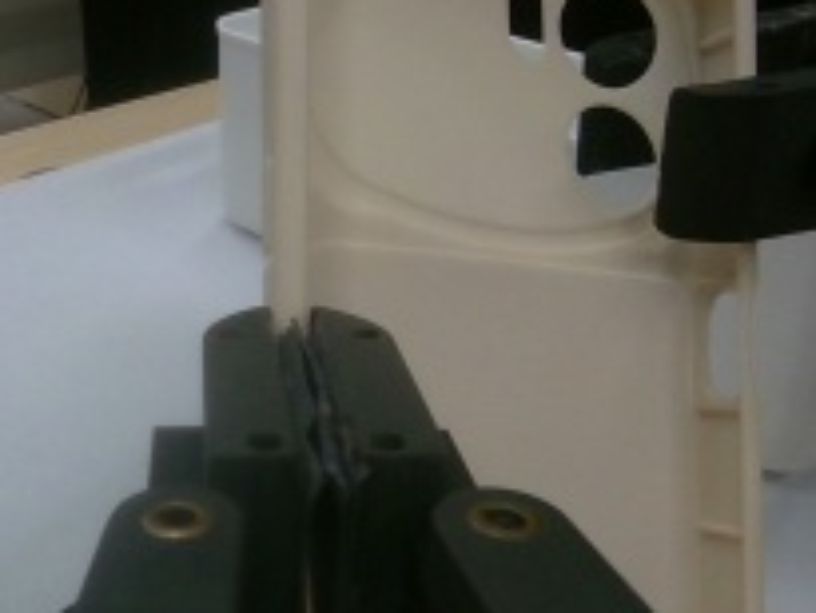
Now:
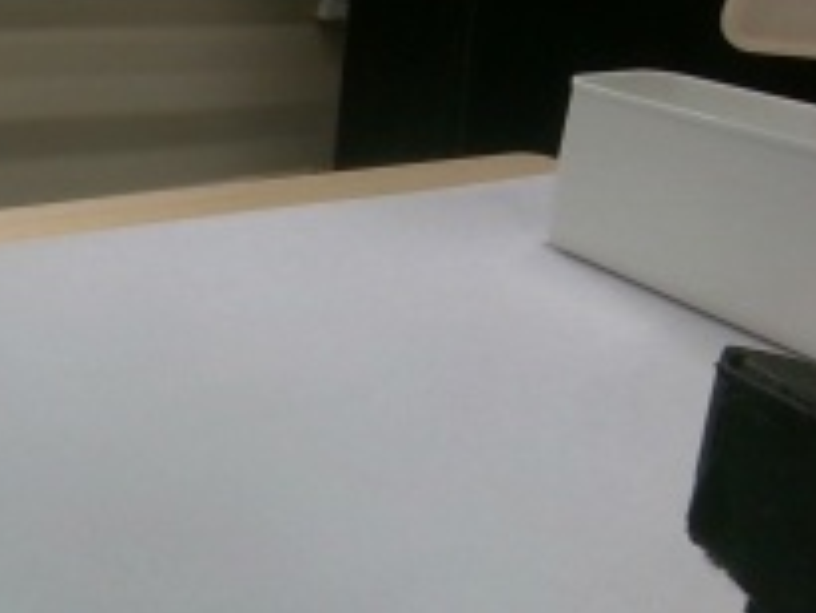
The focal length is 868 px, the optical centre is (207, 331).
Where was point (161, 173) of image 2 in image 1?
out of view
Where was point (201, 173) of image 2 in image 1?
out of view
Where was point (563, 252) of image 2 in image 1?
[243, 232]
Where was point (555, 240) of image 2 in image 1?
[231, 217]
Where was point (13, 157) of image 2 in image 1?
out of view
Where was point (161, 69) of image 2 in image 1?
out of view
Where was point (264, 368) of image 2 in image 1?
out of view
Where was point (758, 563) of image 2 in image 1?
on the gripper
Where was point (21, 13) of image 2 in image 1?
out of view
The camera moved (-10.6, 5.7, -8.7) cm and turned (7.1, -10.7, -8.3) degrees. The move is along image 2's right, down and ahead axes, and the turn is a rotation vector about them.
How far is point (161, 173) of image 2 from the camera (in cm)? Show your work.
Match in image 1: out of view, so can't triangulate
Depth by eye ≈ 179.7 cm
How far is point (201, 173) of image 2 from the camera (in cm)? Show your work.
Match in image 1: out of view, so can't triangulate
Depth by eye ≈ 185.0 cm
